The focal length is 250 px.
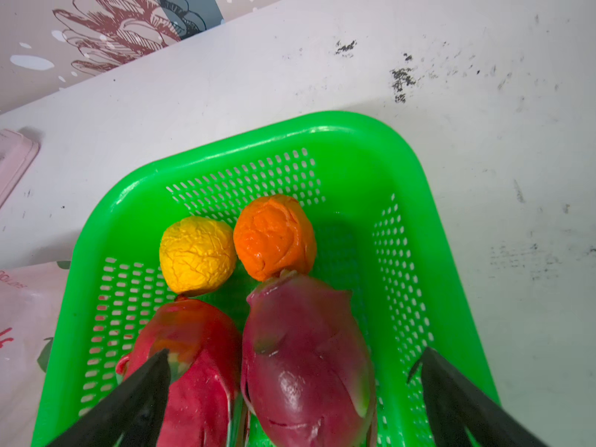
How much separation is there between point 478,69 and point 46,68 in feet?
2.329

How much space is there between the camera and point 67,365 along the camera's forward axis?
0.575ft

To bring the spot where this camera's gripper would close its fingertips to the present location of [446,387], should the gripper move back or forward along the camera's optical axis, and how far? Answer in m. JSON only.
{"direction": "back", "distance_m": 0.017}

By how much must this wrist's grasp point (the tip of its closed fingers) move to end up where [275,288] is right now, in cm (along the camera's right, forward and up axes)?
(-1.3, 6.8, 0.9)

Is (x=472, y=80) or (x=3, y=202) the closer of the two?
(x=472, y=80)

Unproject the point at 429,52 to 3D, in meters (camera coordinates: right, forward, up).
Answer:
(0.153, 0.290, 0.187)

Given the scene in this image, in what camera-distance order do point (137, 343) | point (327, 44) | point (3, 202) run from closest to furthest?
point (137, 343), point (327, 44), point (3, 202)

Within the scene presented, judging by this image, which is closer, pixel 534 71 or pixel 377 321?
pixel 377 321

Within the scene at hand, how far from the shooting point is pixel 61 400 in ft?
0.552

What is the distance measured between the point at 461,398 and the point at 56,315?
268mm

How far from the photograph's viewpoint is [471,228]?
221mm

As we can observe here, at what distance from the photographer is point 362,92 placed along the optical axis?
0.975ft

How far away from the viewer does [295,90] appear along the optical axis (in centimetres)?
32.6

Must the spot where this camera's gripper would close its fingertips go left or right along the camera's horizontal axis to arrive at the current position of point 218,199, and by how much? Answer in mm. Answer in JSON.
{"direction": "left", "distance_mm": 73}

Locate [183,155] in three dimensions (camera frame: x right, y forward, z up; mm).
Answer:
(-94, 205, 52)

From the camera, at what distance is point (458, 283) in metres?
0.125

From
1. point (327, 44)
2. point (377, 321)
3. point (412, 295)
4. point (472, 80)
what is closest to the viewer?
point (412, 295)

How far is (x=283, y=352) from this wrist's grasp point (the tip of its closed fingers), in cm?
4.2

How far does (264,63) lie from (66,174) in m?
0.359

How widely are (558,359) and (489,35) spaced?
0.303 m

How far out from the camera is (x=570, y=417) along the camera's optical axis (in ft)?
0.559

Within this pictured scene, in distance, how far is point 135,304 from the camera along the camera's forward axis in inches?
8.81

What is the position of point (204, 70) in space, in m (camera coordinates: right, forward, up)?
(-0.147, 0.389, 0.224)

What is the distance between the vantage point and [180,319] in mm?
186

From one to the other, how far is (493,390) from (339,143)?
15.1 cm

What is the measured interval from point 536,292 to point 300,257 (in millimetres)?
185
